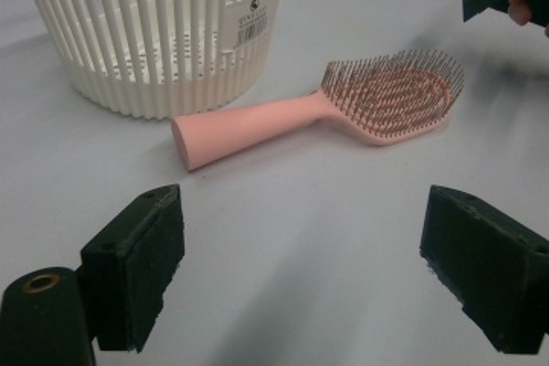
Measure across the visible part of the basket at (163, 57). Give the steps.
Actual span ≈ 12.7 cm
Edges: (61, 59), (264, 59)
Apparent span = 264 - 61 = 203 px
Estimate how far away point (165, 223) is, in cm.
8.3
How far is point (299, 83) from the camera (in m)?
0.27
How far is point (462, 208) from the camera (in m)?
0.08
